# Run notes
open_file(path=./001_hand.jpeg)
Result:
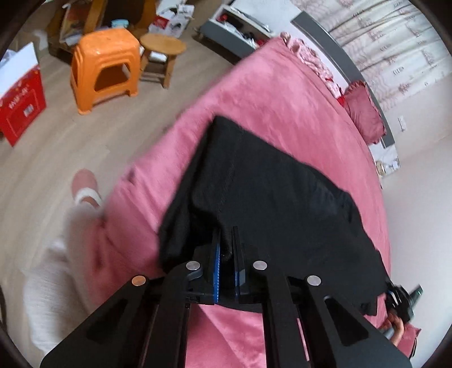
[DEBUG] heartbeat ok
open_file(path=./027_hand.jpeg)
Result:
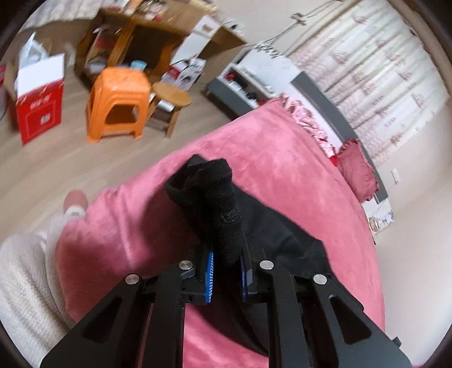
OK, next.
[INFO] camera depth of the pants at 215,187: 91 mm
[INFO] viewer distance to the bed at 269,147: 504 mm
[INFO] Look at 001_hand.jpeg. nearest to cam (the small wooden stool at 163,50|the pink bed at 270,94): The pink bed
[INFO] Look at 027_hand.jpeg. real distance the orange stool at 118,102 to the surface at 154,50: 679 mm
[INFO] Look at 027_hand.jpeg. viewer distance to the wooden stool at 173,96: 797 mm
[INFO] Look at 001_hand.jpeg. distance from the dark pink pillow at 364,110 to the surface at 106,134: 2026 mm
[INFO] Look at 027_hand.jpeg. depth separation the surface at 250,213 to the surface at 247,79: 1103 mm
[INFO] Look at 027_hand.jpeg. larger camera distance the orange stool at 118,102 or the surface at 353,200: The surface at 353,200
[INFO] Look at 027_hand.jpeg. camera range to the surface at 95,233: 132 mm
